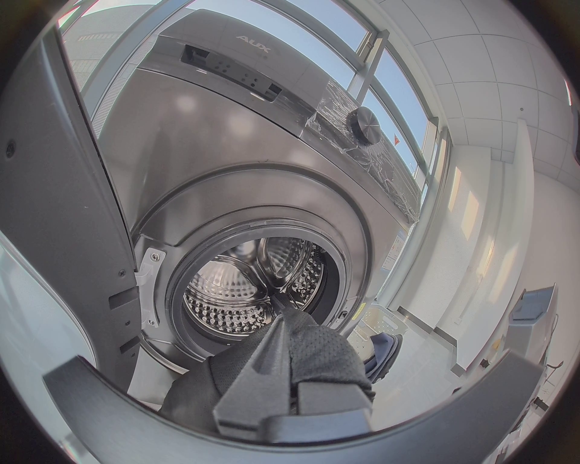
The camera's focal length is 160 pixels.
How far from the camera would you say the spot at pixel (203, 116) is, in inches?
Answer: 4.8
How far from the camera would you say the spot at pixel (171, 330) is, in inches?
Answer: 7.0
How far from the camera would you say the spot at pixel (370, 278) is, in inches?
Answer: 13.1
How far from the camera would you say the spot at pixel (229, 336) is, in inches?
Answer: 11.9
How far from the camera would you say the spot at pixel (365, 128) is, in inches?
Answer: 7.2
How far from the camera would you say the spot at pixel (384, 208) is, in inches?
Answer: 10.8
